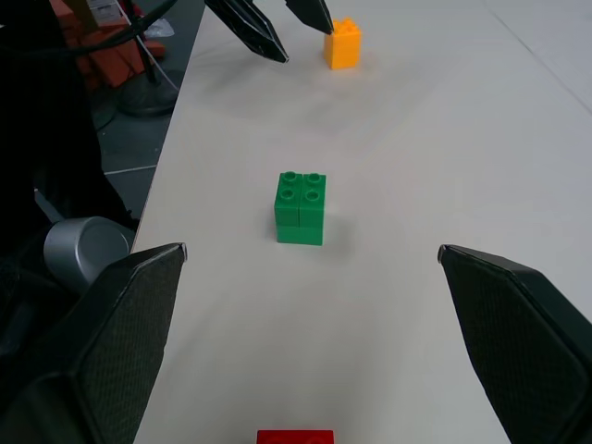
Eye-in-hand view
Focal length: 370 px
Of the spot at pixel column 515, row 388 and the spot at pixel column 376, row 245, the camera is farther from the spot at pixel column 376, row 245.
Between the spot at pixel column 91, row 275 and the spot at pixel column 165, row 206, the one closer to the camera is the spot at pixel column 165, row 206.
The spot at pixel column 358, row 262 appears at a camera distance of 0.234m.
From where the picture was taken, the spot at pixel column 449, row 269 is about 0.097m away.
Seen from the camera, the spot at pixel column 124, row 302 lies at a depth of 0.066m.
